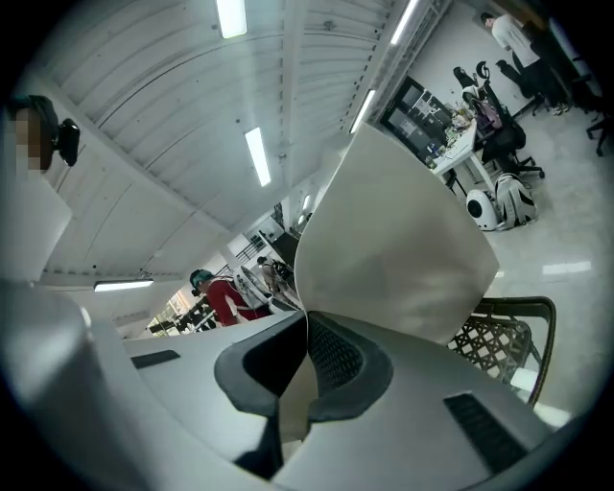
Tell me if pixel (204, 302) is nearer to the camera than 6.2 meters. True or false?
true
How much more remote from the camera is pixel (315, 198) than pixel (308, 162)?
1.31 meters
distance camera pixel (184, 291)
7.21 meters
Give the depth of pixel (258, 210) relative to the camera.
3.96 meters
